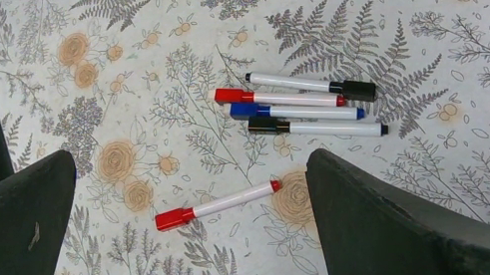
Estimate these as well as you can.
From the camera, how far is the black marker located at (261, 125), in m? 0.348
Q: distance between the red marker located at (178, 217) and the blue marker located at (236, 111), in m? 0.099
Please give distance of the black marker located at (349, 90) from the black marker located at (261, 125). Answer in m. 0.073
